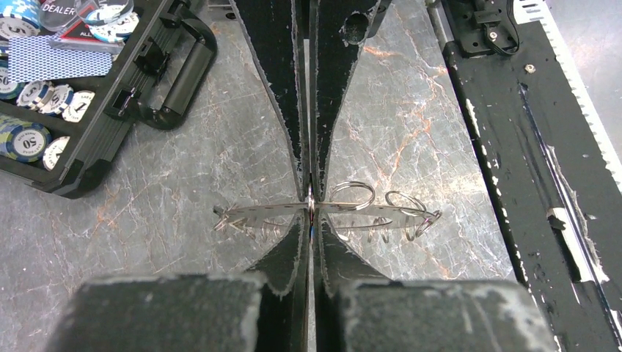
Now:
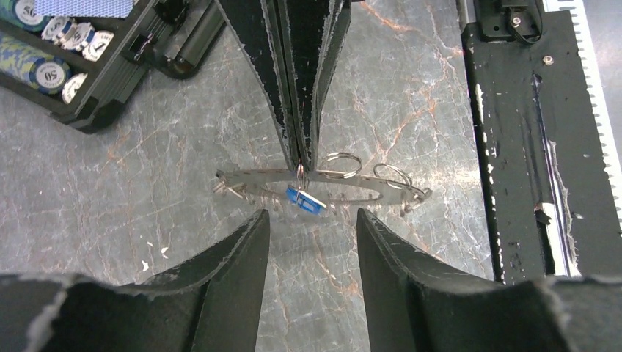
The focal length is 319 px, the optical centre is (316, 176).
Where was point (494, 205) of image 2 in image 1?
[506, 217]
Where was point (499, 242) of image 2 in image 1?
[518, 254]
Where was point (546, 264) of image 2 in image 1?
[570, 271]
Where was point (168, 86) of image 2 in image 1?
[155, 138]
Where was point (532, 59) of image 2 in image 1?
[515, 68]
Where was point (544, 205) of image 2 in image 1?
[555, 210]
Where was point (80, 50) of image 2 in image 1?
[59, 112]
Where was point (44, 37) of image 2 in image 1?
[19, 104]
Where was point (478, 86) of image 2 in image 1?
[468, 100]
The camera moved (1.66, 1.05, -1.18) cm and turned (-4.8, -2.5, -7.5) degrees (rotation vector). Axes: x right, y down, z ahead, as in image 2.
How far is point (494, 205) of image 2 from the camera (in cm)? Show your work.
In image 1: (506, 217)
Lens distortion: small
Corrected for the turn = (506, 217) rotated by (4.8, 2.5, 7.5) degrees = (518, 217)
Shift in x = 518 - 494 = 24 px
Pixels from centre = 518 - 316 = 202 px
Depth = (focal length × move right - pixels from centre × move ahead) / shift = (319 × 1.66 - 202 × (-1.18)) / 24 = (529.54 - (-238.36)) / 24 = 767.9 / 24 = 32.0 cm
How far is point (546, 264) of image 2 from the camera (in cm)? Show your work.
In image 1: (570, 271)
Lens distortion: small
Corrected for the turn = (570, 271) rotated by (4.8, 2.5, 7.5) degrees = (573, 279)
Shift in x = 573 - 546 = 27 px
Pixels from centre = 573 - 316 = 257 px
Depth = (focal length × move right - pixels from centre × move ahead) / shift = (319 × 1.66 - 257 × (-1.18)) / 27 = (529.54 - (-303.26)) / 27 = 832.8 / 27 = 30.8 cm
